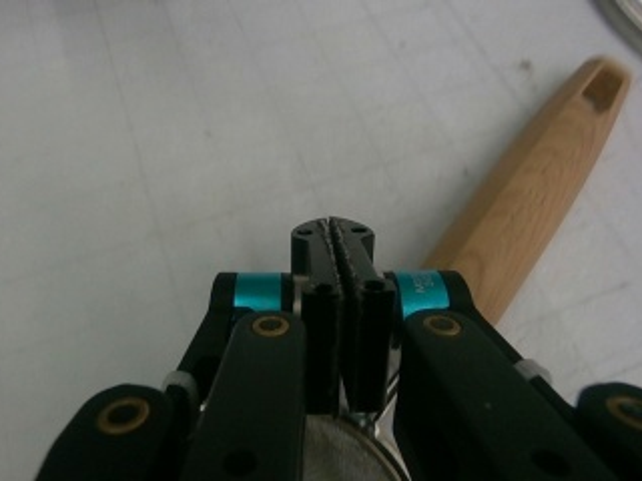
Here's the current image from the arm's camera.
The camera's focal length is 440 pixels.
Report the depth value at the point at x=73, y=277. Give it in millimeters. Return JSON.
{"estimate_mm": 116}
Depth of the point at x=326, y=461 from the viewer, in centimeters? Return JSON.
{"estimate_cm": 9.1}
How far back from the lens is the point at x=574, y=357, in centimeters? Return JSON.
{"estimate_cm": 12.2}
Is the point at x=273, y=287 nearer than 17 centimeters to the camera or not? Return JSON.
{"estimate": true}
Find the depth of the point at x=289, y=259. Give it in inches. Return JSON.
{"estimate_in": 4.9}
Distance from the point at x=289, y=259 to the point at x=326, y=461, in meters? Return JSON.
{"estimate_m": 0.054}
